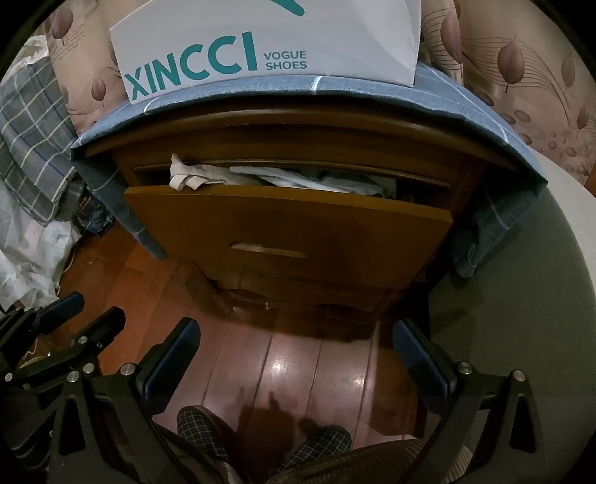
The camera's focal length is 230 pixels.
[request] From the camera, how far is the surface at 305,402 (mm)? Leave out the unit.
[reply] 416
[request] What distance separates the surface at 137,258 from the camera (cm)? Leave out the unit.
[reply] 59.7
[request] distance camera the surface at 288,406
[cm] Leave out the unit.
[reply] 41.2
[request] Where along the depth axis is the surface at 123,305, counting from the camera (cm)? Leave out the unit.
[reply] 51.8
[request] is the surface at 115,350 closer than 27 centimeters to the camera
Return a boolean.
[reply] false
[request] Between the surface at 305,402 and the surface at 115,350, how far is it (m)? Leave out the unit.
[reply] 0.529
